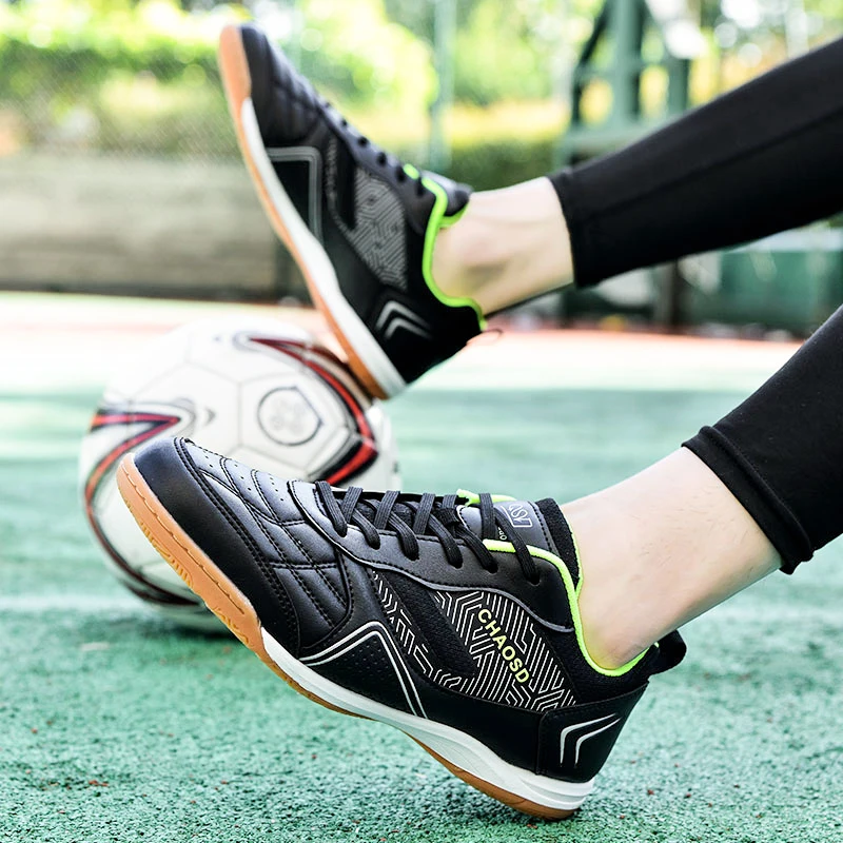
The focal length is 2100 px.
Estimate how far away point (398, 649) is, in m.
1.040
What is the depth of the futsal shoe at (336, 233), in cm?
137.7
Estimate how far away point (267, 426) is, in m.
1.409
